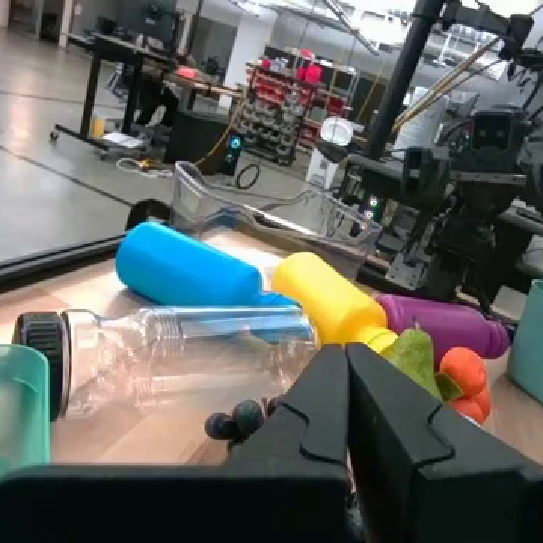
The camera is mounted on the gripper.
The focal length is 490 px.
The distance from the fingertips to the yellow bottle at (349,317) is 36.2 centimeters.
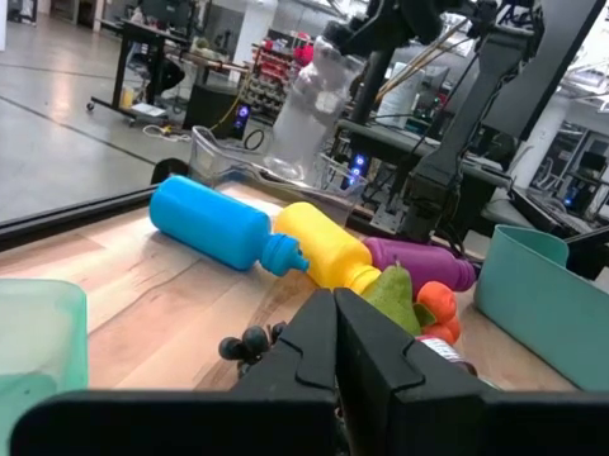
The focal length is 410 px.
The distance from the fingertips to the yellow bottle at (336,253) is 35.9 centimeters.
